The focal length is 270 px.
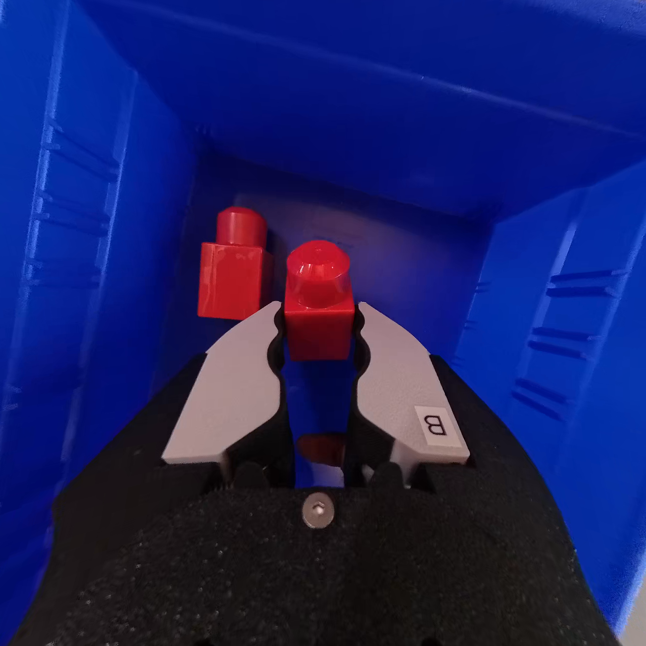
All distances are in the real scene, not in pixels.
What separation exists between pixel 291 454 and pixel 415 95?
187 millimetres

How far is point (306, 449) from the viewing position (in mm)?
173

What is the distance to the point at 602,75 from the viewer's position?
0.07 m

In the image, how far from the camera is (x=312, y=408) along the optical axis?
6.87 inches

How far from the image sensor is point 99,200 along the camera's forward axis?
111mm

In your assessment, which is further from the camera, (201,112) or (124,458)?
(201,112)

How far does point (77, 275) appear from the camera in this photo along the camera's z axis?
4.35 inches

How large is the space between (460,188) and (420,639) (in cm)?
15.9

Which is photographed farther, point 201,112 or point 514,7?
point 201,112

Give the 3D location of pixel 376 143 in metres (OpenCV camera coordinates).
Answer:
(0.024, -0.079, 0.120)

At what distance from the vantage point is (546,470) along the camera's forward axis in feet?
0.32

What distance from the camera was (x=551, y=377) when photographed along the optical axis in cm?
10.5

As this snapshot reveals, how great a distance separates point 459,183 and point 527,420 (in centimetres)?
11.1

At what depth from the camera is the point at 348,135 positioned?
0.12m

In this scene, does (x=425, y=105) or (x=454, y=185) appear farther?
(x=454, y=185)

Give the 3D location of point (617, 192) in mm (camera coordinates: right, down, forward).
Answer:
(107, -48, 99)

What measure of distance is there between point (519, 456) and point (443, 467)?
1.9 cm

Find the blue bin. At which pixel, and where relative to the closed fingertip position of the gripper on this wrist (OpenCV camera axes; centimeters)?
(87,216), offset (-9.2, -3.4, -3.6)
